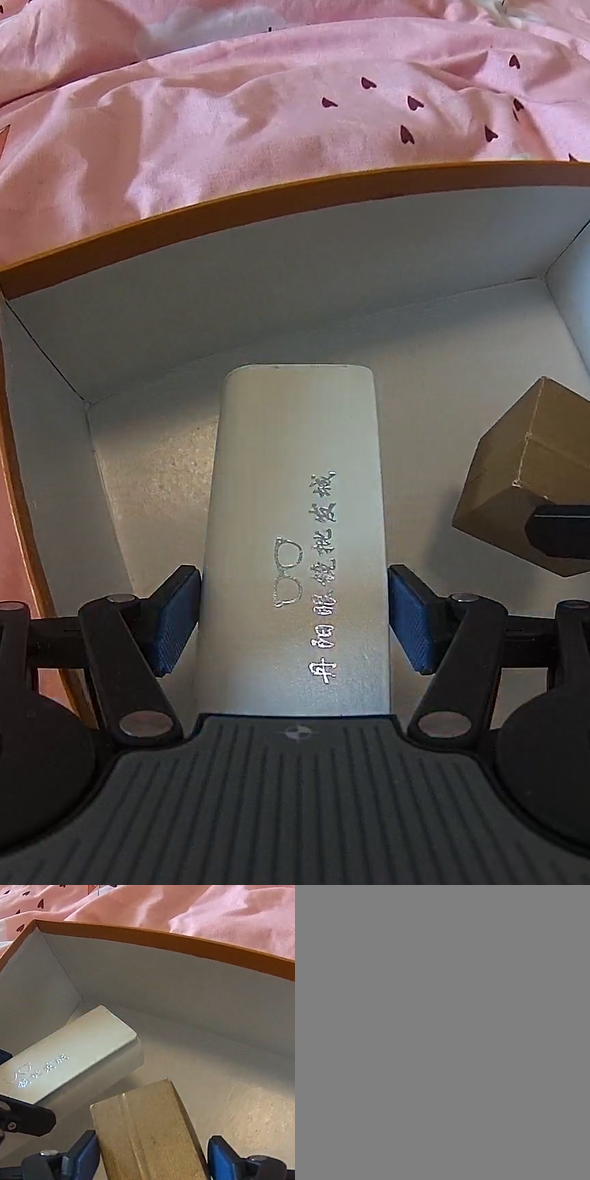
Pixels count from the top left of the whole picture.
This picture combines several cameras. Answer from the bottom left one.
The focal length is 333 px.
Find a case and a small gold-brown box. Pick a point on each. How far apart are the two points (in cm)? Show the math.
Case: pixel (68, 1068), depth ≈ 20.3 cm
Small gold-brown box: pixel (150, 1151), depth ≈ 13.8 cm
Offset across the image ≈ 6.2 cm
Depth offset = 20.3 - 13.8 = 6.5 cm
Straight-line distance = √(offset across the image² + depth offset²) = √(6.2² + 6.5²) = 9.0 cm
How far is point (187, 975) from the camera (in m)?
0.229
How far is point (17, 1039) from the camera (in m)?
0.285
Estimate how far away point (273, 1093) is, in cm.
25.6
